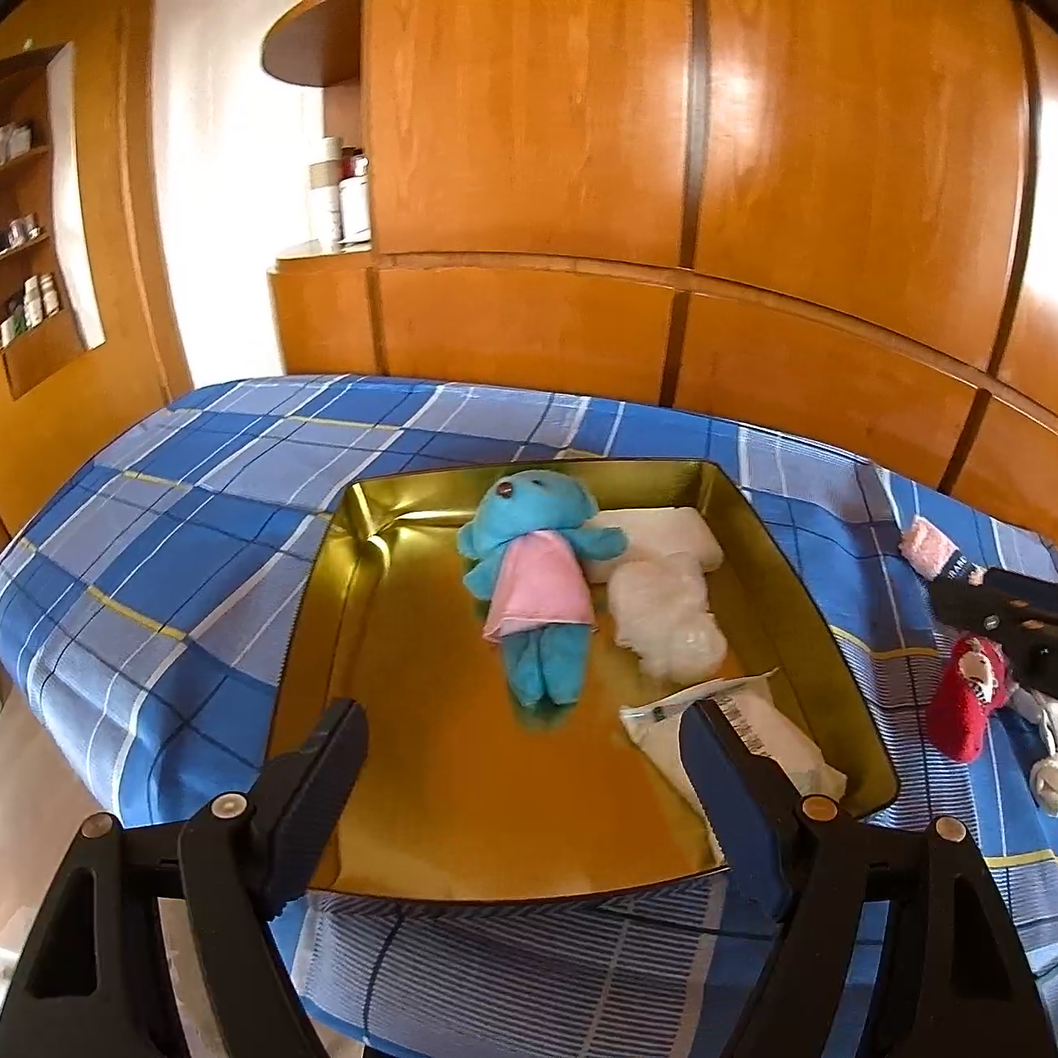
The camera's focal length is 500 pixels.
[request] how wide the pink dress at (542, 585) is? Reply in plain English.
[reply] About 0.05 m across.
[request] Tell me how far it is between the pink dress at (542, 585) and the gold tin tray at (469, 802). Reply in plain English.
[reply] Just about 0.12 m.
[request] Depth-wise, the gold tin tray at (469, 802) or the pink dress at (542, 585): which comes first? Reply in plain English.
[reply] The gold tin tray, by the look of it.
